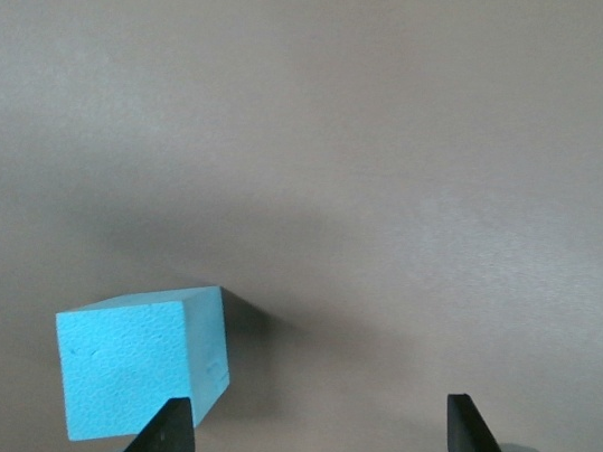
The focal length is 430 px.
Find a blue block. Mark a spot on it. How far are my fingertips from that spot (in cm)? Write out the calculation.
Where the fingertips would meet: at (321, 401), depth ~ 16.4 cm
Blue block: at (137, 350), depth ~ 19.6 cm
Forward = object depth - fingertip depth = 19.6 - 16.4 = 3.2 cm
Right of the fingertips ~ -8.6 cm
Down from the fingertips ~ -1.1 cm
Total distance = sqrt(forward**2 + right**2 + down**2) = sqrt(3.2**2 + (-8.6)**2 + (-1.1)**2) = 9.2 cm
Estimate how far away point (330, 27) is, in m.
0.252
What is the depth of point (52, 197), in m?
0.254
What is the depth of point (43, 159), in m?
0.254
